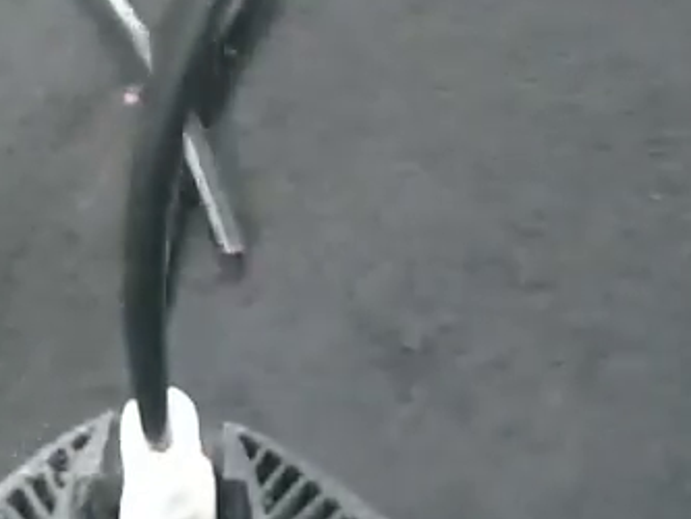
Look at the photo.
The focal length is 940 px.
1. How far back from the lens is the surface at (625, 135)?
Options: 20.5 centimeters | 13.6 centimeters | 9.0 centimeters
20.5 centimeters
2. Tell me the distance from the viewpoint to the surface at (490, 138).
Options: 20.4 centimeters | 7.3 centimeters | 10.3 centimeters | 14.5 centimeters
20.4 centimeters
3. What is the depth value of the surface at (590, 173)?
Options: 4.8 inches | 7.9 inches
7.9 inches
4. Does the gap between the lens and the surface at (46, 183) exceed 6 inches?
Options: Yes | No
Yes
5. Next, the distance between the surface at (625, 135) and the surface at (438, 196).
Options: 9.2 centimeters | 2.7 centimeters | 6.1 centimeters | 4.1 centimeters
4.1 centimeters
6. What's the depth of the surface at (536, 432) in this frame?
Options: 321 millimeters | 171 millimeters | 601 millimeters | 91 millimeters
171 millimeters
